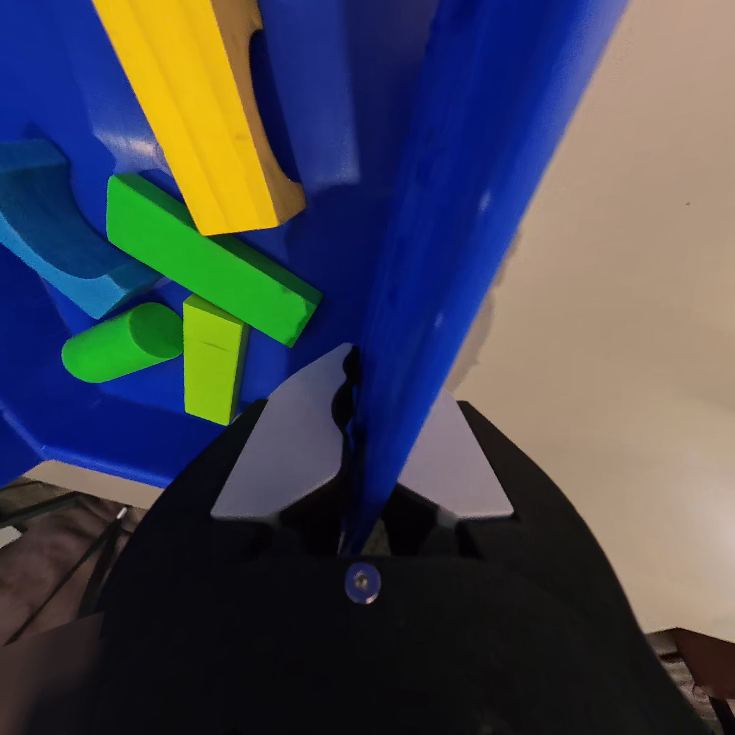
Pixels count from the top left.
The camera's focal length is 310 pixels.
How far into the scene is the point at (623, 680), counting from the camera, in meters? 0.041
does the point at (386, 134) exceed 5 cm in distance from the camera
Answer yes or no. Yes.
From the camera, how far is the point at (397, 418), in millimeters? 61
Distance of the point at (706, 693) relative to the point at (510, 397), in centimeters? 316.8
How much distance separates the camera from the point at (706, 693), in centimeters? 181.9
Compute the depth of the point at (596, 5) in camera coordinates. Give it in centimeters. 3.0
